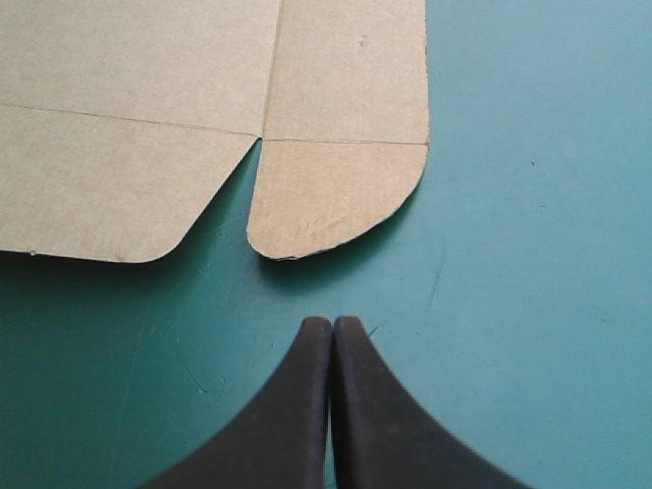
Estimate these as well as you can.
In this picture, how far from the camera is point [437, 225]? Answer in centimeters. Tell me briefly.
Close to 26.4 centimeters.
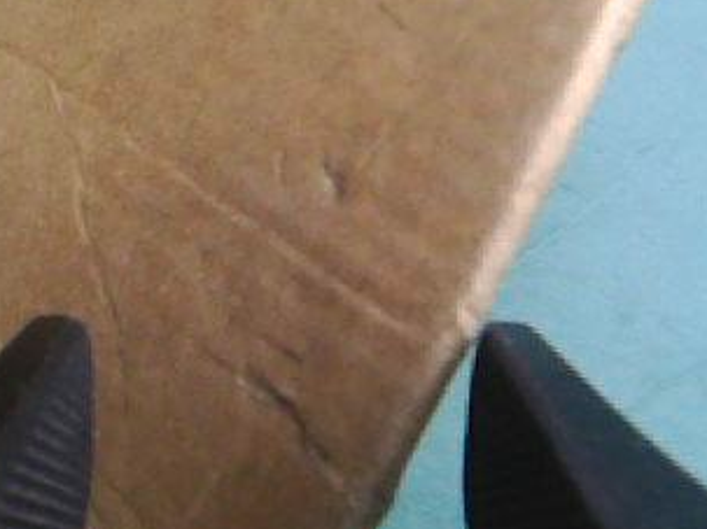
In this picture, how far from the camera is point [206, 425]? Answer in centimeters. Tell me briefly.
Close to 13.0 centimeters.
